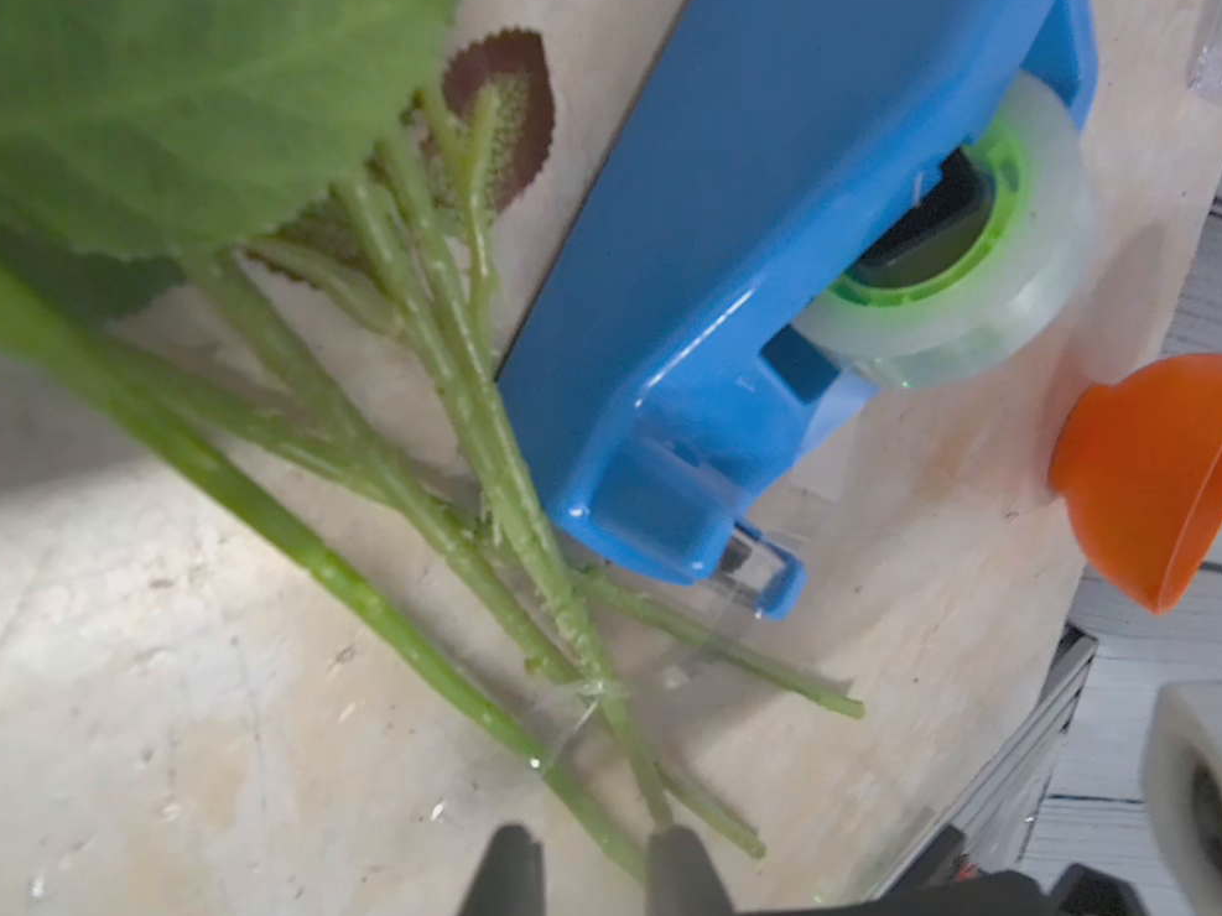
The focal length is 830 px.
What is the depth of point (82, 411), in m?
0.10
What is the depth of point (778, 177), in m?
0.12
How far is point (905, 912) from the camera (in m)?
0.18
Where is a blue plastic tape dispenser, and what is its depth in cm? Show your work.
Position in the image: (836, 222)
Opposite edges: (628, 119), (1041, 329)
Apparent span = √((1041 − 628)² + (329 − 119)²) = 463 px
Real span ≈ 7.0 cm
Depth = focal length × real span ÷ apparent span = 830 × 7.0 ÷ 463 = 12.5 cm
